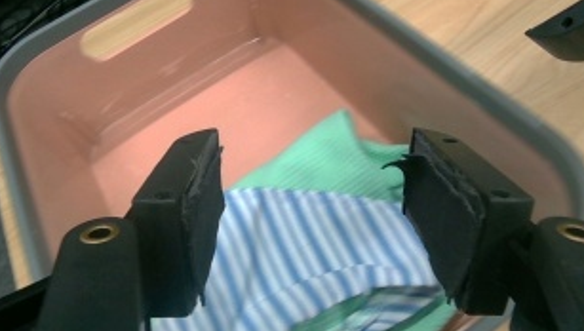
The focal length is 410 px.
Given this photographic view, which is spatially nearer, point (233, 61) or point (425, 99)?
point (425, 99)

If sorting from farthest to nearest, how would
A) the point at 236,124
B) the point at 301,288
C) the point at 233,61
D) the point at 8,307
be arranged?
1. the point at 233,61
2. the point at 236,124
3. the point at 301,288
4. the point at 8,307

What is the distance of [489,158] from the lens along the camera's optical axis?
0.607 feet

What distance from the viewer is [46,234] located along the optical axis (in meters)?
0.18

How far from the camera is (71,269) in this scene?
0.205ft

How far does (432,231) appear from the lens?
0.321ft

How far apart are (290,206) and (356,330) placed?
2.71 inches

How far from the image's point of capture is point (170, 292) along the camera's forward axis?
0.08 meters

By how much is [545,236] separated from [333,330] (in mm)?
140

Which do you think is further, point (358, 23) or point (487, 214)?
point (358, 23)

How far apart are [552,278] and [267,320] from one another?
145 millimetres

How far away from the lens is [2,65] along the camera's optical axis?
0.784 ft

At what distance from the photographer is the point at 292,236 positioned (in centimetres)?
21.3

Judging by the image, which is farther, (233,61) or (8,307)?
(233,61)

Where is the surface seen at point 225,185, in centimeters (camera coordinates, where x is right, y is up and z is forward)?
(-4.4, -1.3, 26.9)

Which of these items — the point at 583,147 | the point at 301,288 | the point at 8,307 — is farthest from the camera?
the point at 583,147

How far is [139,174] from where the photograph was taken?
0.934 ft

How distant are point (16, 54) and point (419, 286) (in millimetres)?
262

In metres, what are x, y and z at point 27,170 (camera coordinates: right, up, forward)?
(-0.134, -0.002, 0.205)

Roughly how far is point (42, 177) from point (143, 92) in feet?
0.37

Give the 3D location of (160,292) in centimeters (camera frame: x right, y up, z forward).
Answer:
(-2.6, -2.5, 8.0)

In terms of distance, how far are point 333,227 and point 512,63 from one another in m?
0.18

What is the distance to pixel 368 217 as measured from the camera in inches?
8.43
